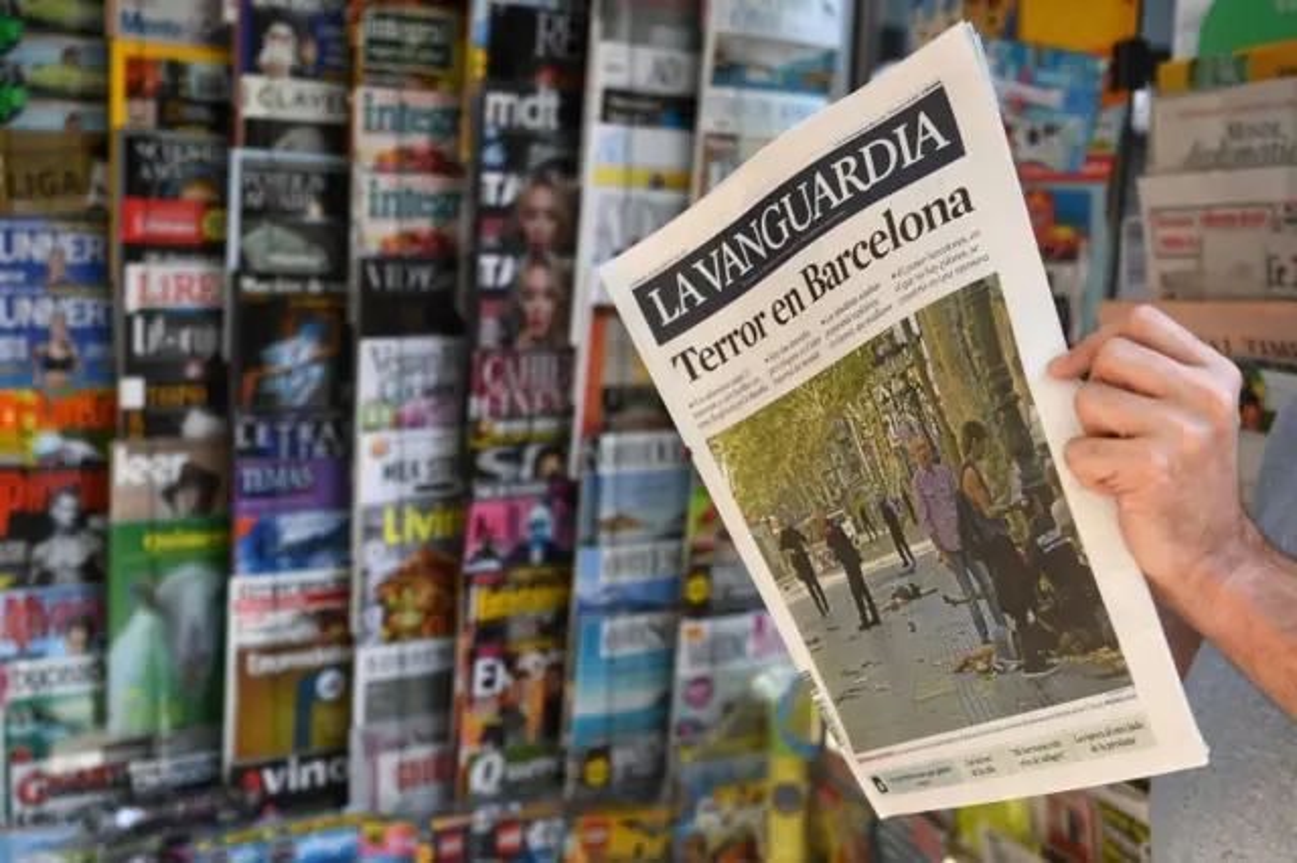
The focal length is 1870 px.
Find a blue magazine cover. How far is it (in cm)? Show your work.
Position in the image: (621, 701)
Edges: (606, 791), (635, 614)
Apparent span = sqrt((635 - 606)^2 + (791 - 614)^2) = 179 px
Real span ≈ 20.6 cm
Depth = focal length * real span / apparent span = 1870 * 20.6 / 179 = 215.2 cm
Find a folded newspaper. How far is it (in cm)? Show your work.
Position in the image: (910, 446)
Edges: (795, 130), (1038, 793)
Apparent span = sqrt((1038 - 795)^2 + (793 - 130)^2) = 706 px
Real span ≈ 43.5 cm
Depth = focal length * real span / apparent span = 1870 * 43.5 / 706 = 115.2 cm
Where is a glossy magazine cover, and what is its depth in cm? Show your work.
Position in the image: (167, 626)
Edges: (157, 734), (175, 521)
Apparent span = sqrt((175 - 157)^2 + (734 - 521)^2) = 214 px
Real span ≈ 22.9 cm
Depth = focal length * real span / apparent span = 1870 * 22.9 / 214 = 200.1 cm
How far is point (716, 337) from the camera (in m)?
1.183
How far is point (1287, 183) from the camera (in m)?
1.417
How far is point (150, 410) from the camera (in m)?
1.946
